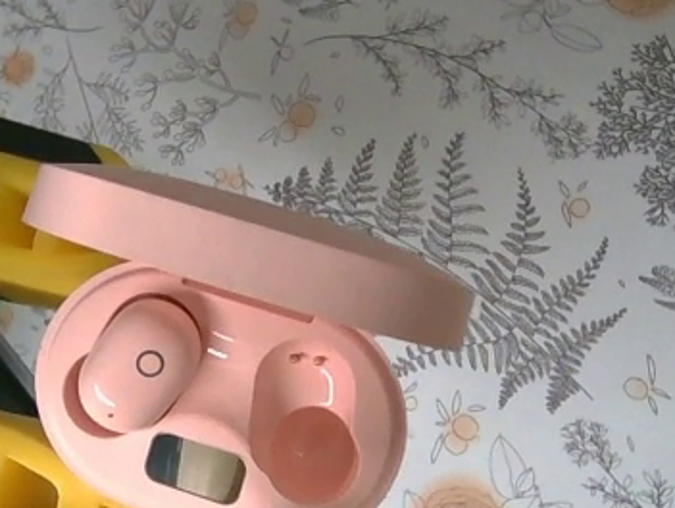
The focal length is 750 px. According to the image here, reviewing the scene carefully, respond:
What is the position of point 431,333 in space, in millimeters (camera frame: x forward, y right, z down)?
(88, 11, 9)

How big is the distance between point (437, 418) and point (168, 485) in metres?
0.223

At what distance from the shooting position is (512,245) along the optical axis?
31.9 centimetres

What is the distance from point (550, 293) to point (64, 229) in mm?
258

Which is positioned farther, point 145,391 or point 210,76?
point 210,76

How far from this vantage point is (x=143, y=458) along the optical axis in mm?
112

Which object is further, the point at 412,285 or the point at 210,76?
the point at 210,76

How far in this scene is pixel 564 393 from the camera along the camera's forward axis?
1.015 feet

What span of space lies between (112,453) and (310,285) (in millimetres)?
52

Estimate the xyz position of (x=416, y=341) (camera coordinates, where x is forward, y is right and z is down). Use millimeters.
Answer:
(87, 9, 10)

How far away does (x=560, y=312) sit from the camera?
312 millimetres

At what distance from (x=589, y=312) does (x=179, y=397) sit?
0.232 m

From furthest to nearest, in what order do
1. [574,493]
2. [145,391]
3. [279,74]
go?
[279,74], [574,493], [145,391]

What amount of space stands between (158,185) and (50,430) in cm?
4.8

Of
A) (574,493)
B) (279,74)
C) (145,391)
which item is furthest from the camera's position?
(279,74)

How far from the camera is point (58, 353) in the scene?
11.4cm

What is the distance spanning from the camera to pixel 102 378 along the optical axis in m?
0.106

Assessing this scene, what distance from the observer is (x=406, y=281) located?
85 mm

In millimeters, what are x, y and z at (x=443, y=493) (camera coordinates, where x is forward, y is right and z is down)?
(319, 44, 101)

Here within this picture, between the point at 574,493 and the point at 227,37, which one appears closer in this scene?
the point at 574,493

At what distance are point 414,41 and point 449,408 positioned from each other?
15.8 centimetres

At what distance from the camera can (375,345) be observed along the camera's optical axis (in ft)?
0.379

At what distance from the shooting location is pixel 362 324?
0.273 ft
